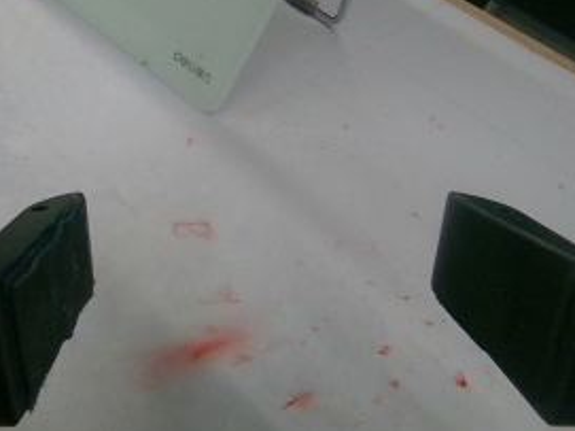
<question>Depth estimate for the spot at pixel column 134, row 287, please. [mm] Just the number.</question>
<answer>137</answer>
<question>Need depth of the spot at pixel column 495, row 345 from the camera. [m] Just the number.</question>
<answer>0.088</answer>
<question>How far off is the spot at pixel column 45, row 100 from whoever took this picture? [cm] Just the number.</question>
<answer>17.2</answer>
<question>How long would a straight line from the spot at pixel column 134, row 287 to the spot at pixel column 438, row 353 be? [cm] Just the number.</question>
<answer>10.4</answer>
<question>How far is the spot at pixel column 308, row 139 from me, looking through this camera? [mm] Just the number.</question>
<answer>216</answer>
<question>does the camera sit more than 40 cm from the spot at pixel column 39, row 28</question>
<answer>no</answer>
